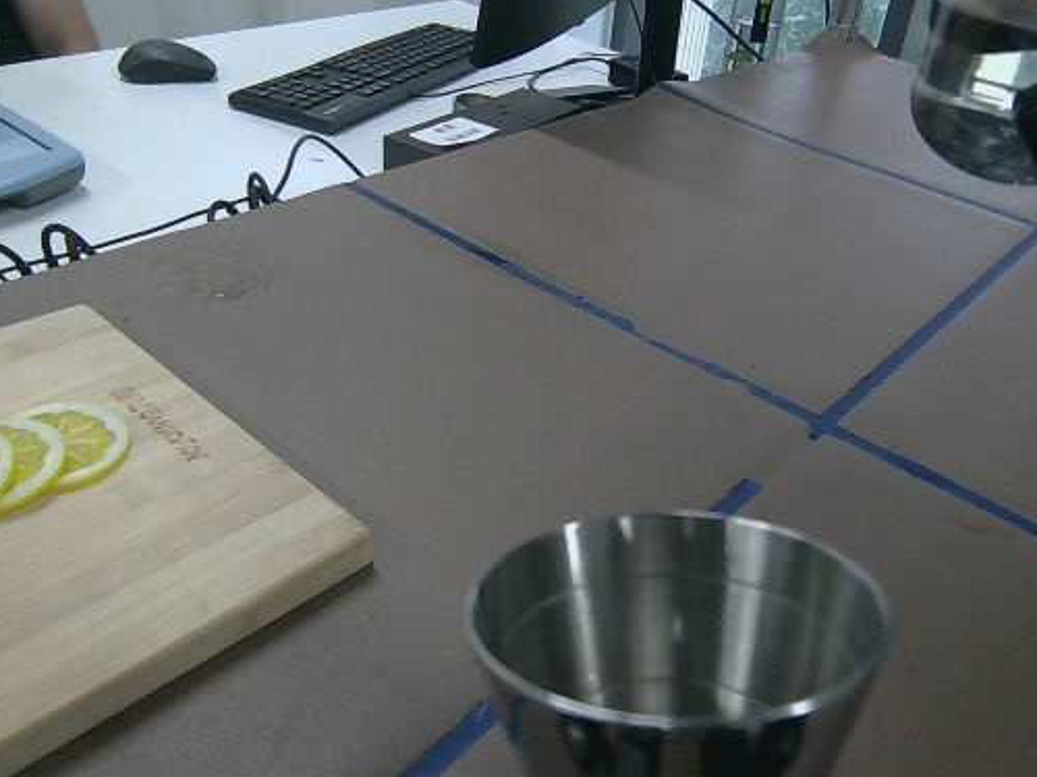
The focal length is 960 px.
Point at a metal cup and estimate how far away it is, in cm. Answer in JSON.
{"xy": [679, 659], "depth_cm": 13.8}
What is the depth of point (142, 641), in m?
0.334
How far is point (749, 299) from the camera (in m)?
0.635
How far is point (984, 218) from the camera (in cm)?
80.2
